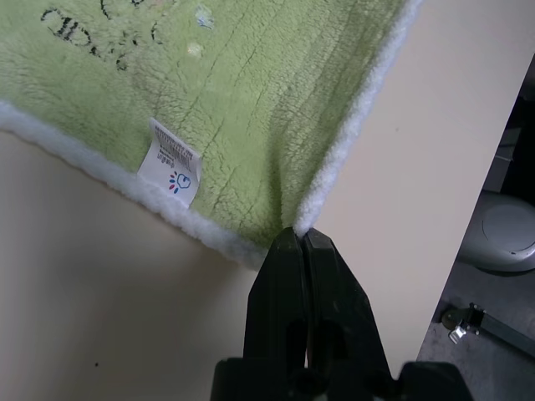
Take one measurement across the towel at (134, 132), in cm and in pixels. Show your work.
Actual size: about 13.9 cm
Opposite edges: (13, 132), (358, 132)
Apparent size = 358 - 13 = 345 px
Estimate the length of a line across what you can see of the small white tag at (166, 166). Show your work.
Actual size: about 2.0 cm
Opposite edges: (156, 184), (182, 142)
Apparent size = sqrt((182 - 156)^2 + (184 - 142)^2) = 49 px
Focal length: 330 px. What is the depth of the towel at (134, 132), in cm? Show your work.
Distance = focal length * actual size / apparent size = 330 * 13.9 / 345 = 13.3 cm
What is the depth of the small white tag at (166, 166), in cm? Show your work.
Distance = focal length * actual size / apparent size = 330 * 2.0 / 49 = 13.5 cm
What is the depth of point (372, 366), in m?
0.064
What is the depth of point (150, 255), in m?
0.154
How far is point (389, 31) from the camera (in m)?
0.151
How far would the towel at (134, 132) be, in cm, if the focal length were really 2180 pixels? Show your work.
Distance = focal length * actual size / apparent size = 2180 * 13.9 / 345 = 87.8 cm
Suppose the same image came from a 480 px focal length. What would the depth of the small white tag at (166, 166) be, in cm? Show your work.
Distance = focal length * actual size / apparent size = 480 * 2.0 / 49 = 19.6 cm
